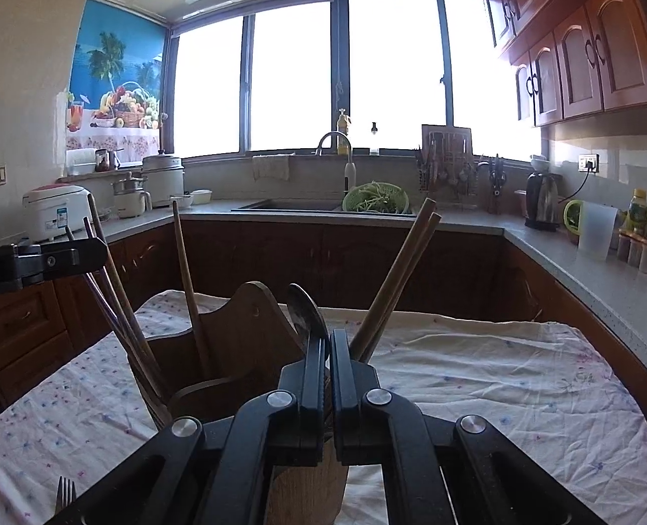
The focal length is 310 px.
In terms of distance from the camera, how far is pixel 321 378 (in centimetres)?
9.3

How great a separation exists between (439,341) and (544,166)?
1639 mm

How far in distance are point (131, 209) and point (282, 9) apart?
1675 mm

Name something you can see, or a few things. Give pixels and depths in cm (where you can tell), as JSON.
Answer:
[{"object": "wooden utensil holder", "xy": [242, 340], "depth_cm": 18.4}, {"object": "fork", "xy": [65, 492]}, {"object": "dark spoon", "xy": [307, 310], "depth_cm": 12.5}, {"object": "dotted tablecloth", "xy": [491, 380], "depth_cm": 32.8}]

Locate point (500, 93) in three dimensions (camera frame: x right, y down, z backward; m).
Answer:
(1.085, -1.027, -1.440)

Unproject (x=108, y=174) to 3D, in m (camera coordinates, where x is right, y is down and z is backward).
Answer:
(-1.211, -0.492, -1.374)

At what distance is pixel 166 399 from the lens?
170 mm

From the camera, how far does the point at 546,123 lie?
1005 mm

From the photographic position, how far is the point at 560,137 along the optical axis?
4.217ft

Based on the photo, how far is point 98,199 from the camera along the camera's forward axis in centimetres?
133.0

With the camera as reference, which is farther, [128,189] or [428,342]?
[128,189]

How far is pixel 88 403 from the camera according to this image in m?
0.26

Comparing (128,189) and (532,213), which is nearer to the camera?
(532,213)

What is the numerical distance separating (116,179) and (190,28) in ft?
4.46

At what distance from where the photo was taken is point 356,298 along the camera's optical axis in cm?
125.1

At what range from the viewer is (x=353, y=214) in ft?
3.91

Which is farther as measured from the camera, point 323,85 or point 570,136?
point 323,85

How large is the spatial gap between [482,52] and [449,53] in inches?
8.93
